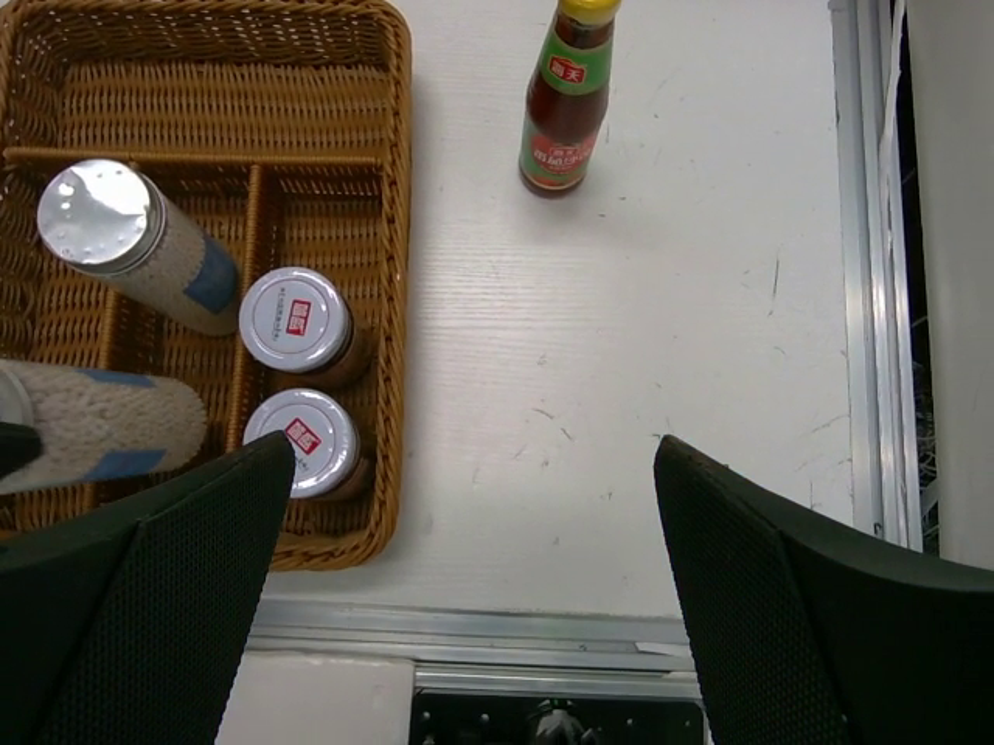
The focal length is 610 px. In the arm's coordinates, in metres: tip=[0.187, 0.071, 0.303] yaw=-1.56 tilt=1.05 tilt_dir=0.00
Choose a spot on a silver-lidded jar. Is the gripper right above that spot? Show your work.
Silver-lidded jar: pixel (109, 221)
Spot straight below the gripper: (485, 470)
Error right in the picture ≈ -0.187 m
Error up in the picture ≈ 0.119 m
Picture right, in the arm's axes = (cos(yaw), sin(yaw)) = (cos(-1.56), sin(-1.56)) = (0.011, -1.000)
Picture up, in the arm's axes = (-sin(yaw), cos(yaw)) = (1.000, 0.011)
Move = error right × picture right + error up × picture up = -0.187 × (0.011, -1.000) + 0.119 × (1.000, 0.011) = (0.117, 0.188) m
Target = tip + move = (0.187, 0.071) + (0.117, 0.188) = (0.304, 0.259) m
Distance to move = √(0.117² + 0.188²) = 0.221 m
Lined up (within 0.02 m)? 0.221 ≥ 0.02, so no
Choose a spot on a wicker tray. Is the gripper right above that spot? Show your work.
Wicker tray: pixel (264, 109)
Spot straight below the gripper: (485, 470)
Error right in the picture ≈ -0.175 m
Error up in the picture ≈ 0.278 m
Picture right, in the arm's axes = (cos(yaw), sin(yaw)) = (cos(-1.56), sin(-1.56)) = (0.011, -1.000)
Picture up, in the arm's axes = (-sin(yaw), cos(yaw)) = (1.000, 0.011)
Move = error right × picture right + error up × picture up = -0.175 × (0.011, -1.000) + 0.278 × (1.000, 0.011) = (0.276, 0.178) m
Target = tip + move = (0.187, 0.071) + (0.276, 0.178) = (0.463, 0.249) m
Distance to move = √(0.276² + 0.178²) = 0.328 m
Lined up (within 0.02 m)? 0.328 ≥ 0.02, so no
